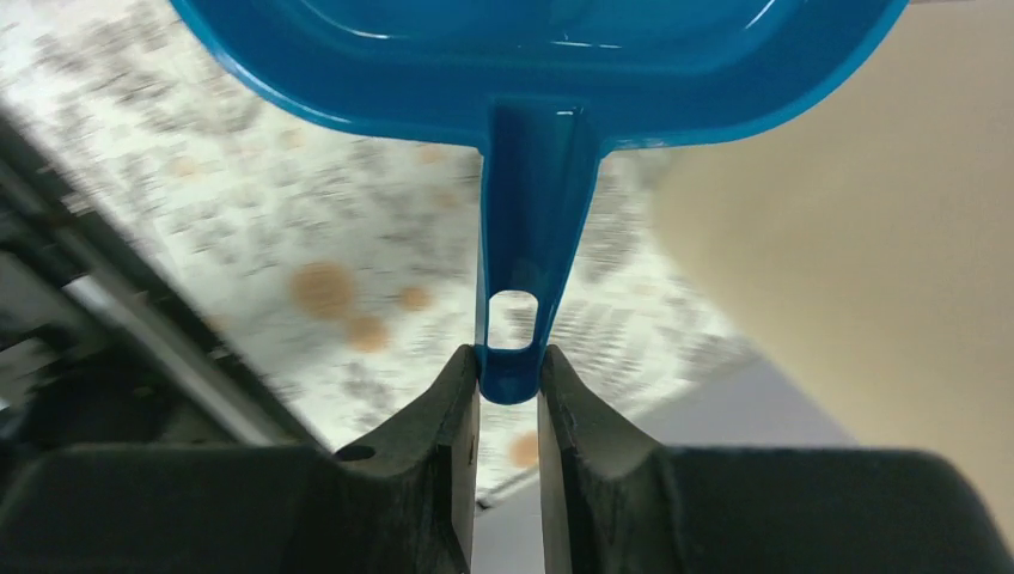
**The dustpan handle near [543, 154] — how wide is it in reality?**
19 millimetres.

**i need the depth for the blue dustpan near [547, 83]**
93 millimetres.

